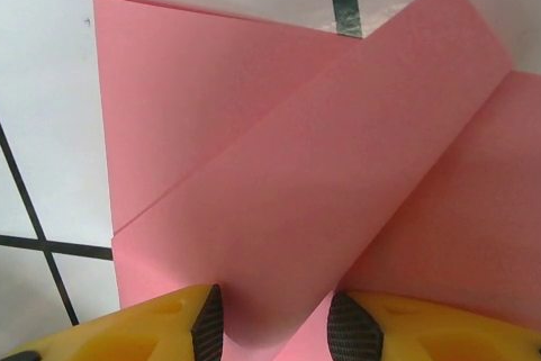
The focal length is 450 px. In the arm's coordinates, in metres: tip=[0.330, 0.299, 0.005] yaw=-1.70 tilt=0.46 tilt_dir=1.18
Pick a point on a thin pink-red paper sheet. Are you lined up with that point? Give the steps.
Thin pink-red paper sheet: pixel (289, 161)
Spot straight below the gripper: (287, 304)
Error right in the image ≈ 0.002 m
Error up in the image ≈ 0.033 m
Image right, in the arm's axes = (cos(yaw), sin(yaw)) = (cos(-1.70), sin(-1.70)) = (-0.129, -0.992)
Image up, in the arm's axes = (-sin(yaw), cos(yaw)) = (0.992, -0.129)
Move = error right × image right + error up × image up = 0.002 × (-0.129, -0.992) + 0.033 × (0.992, -0.129) = (0.032, -0.006) m
Goal = tip + move = (0.330, 0.299) + (0.032, -0.006) = (0.362, 0.293) m
Distance to move = √(0.032² + (-0.006)²) = 0.033 m
Lined up (within 0.02 m)? 0.033 ≥ 0.02, so no
